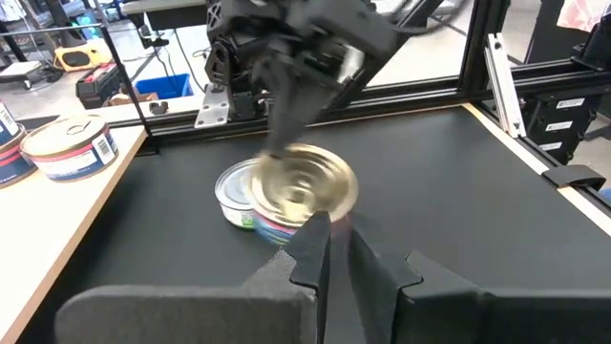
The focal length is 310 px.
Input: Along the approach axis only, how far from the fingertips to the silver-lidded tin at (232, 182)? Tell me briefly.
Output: About 22.0cm along the axis.
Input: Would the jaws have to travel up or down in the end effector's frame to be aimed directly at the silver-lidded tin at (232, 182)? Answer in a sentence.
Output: Move down.
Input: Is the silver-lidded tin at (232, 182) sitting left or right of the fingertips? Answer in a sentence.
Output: The answer is left.
